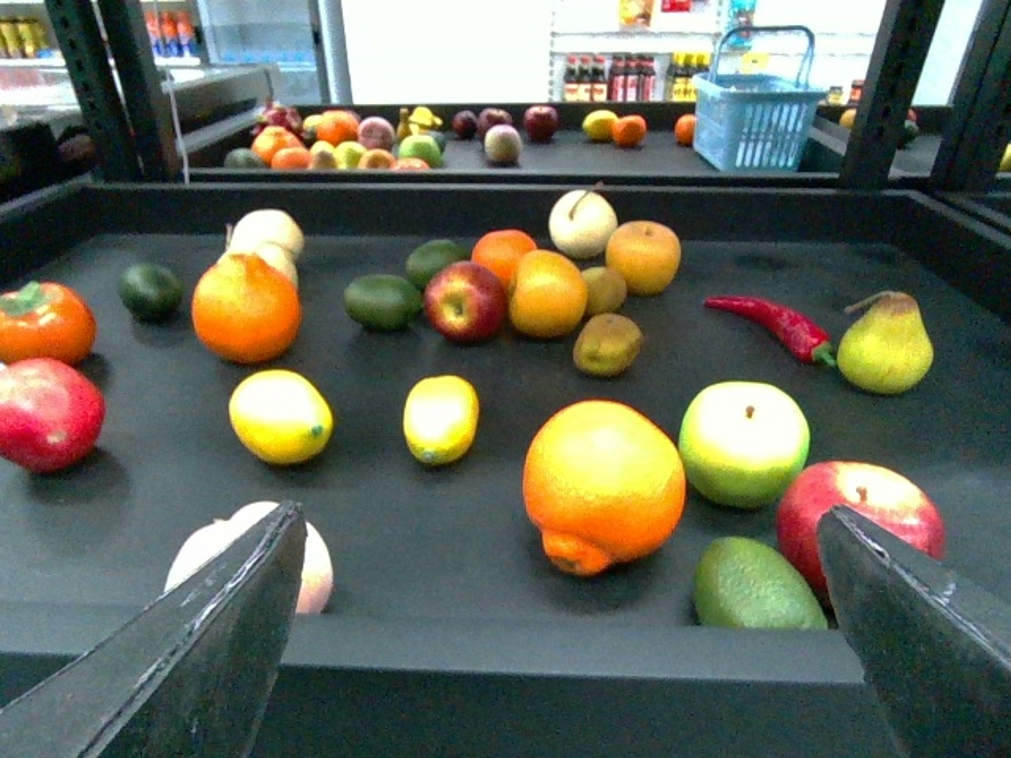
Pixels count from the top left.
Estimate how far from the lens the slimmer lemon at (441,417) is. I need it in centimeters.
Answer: About 47.4 centimeters.
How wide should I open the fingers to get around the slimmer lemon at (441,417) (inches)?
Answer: About 2.4 inches.
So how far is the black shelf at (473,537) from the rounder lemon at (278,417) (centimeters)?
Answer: About 16.6 centimeters.
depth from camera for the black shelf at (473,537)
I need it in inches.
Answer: About 16.4 inches.
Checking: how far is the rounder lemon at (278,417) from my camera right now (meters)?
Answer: About 0.453 meters.
